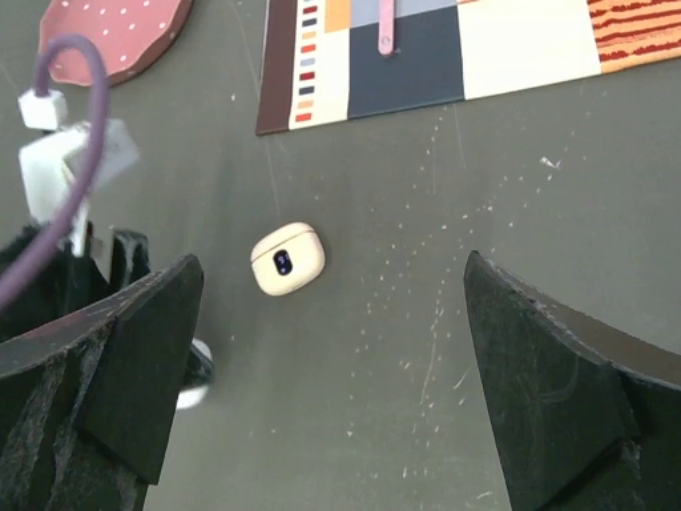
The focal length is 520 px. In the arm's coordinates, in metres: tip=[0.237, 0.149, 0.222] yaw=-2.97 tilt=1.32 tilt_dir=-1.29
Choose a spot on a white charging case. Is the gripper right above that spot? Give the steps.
White charging case: pixel (287, 258)
Going straight down, the gripper lands at: (458, 356)
Gap right in the image ≈ -0.108 m
Gap up in the image ≈ 0.067 m
Image right, in the arm's axes = (cos(yaw), sin(yaw)) = (cos(-2.97), sin(-2.97)) = (-0.985, -0.171)
Image up, in the arm's axes = (-sin(yaw), cos(yaw)) = (0.171, -0.985)
Move = gap right × image right + gap up × image up = -0.108 × (-0.985, -0.171) + 0.067 × (0.171, -0.985) = (0.118, -0.048) m
New position = tip + move = (0.237, 0.149) + (0.118, -0.048) = (0.355, 0.101) m
Distance to move = √(0.118² + (-0.048)²) = 0.127 m
Lined up (within 0.02 m)? 0.127 ≥ 0.02, so no
